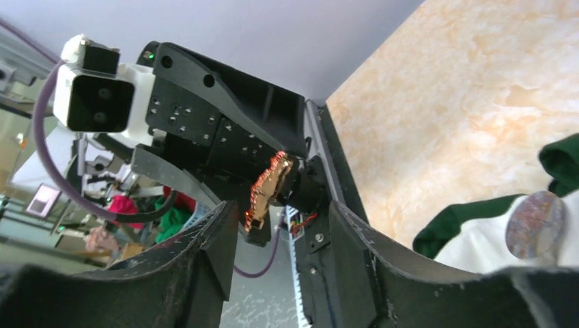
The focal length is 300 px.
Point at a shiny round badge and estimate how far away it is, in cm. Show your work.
Pixel: (535, 225)
Opposite edges: (510, 252), (561, 200)
Span in the image = sqrt((561 - 510)^2 + (252 - 200)^2) = 73 px
Real span: about 4.2 cm
Distance from the camera = focal length * real span / span in the image = 300 * 4.2 / 73 = 17.3 cm
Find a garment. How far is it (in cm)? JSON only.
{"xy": [475, 253], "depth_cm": 24.2}
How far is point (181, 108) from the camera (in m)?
0.208
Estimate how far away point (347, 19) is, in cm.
63.4
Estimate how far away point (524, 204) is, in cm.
18.9
